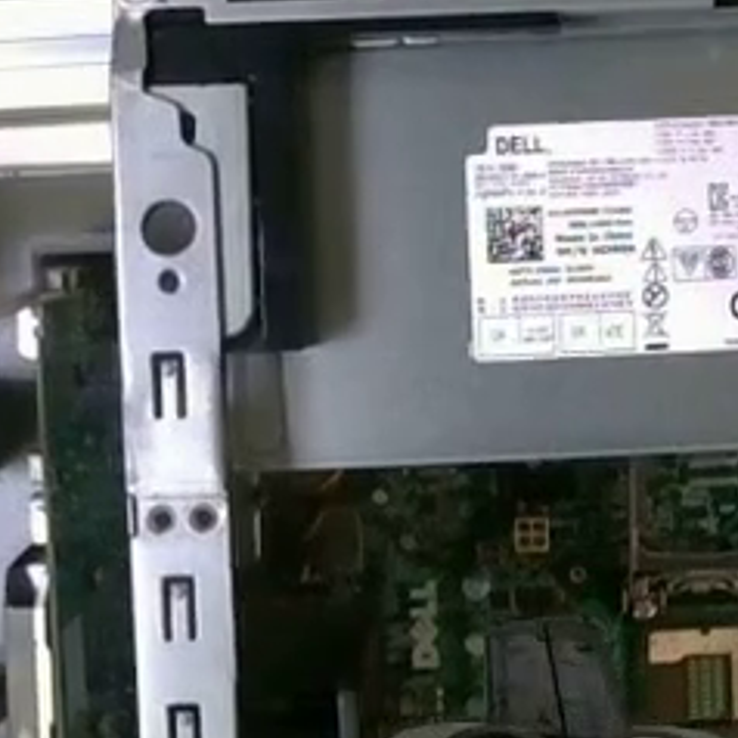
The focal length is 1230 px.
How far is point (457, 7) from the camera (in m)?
0.21
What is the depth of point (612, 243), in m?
0.22
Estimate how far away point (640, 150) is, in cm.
22.3
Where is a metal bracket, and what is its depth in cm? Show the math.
Location: (165, 237)
Edges: (127, 384), (223, 381)
Apparent size = sqrt((223 - 127)^2 + (384 - 381)^2) = 96 px
Physical size ≈ 1.6 cm
Distance from the camera = focal length * physical size / apparent size = 1230 * 1.6 / 96 = 20.5 cm
